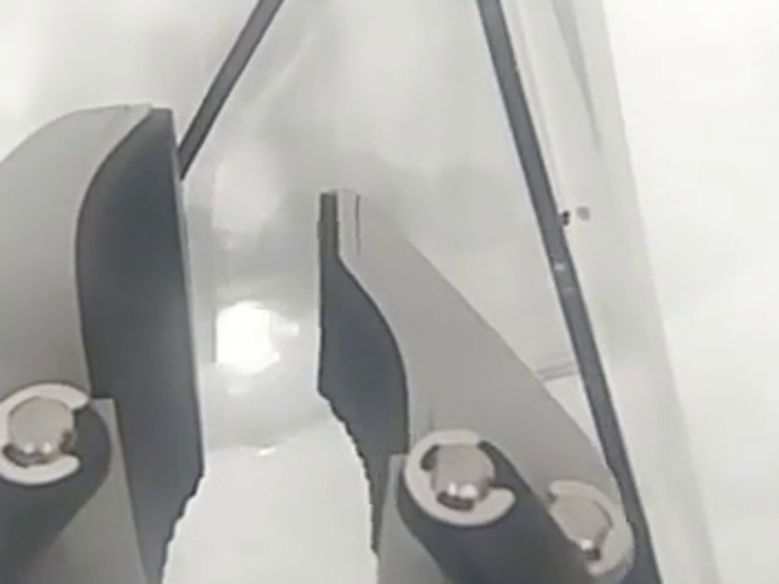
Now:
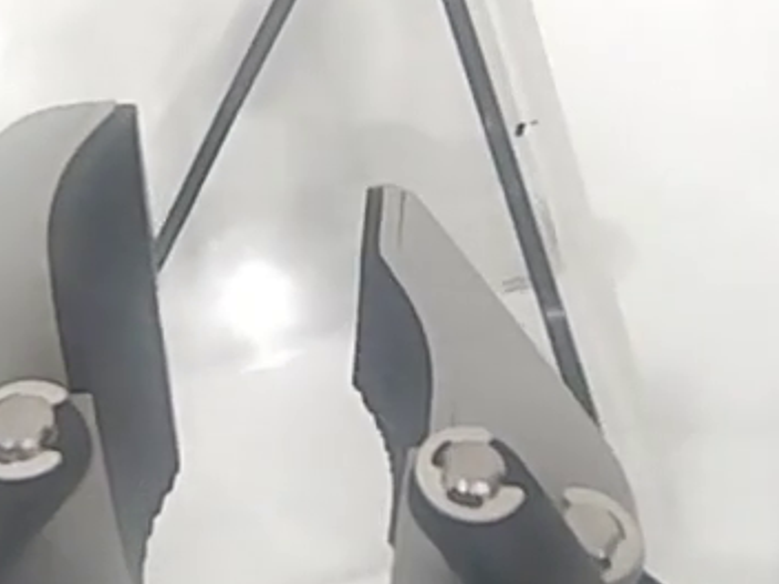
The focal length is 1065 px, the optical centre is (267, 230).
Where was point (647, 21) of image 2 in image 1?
[708, 119]
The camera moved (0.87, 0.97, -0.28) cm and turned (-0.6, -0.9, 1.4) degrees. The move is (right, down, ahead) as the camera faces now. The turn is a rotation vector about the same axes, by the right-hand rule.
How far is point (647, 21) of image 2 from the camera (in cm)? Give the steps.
Same point in image 1: (708, 119)
Lens distortion: small
With the camera's turn undone = (708, 119) rotated by (0.6, 0.9, -1.4) degrees = (725, 96)
Disparity in x = 725 - 647 = 78 px
Pixels from centre = 725 - 267 = 458 px
Depth = (focal length × move right - pixels from centre × move ahead) / disparity = (1065 × 0.87 - 458 × (-0.28)) / 78 = (926.55 - (-128.24)) / 78 = 1054.79 / 78 = 13.5 cm
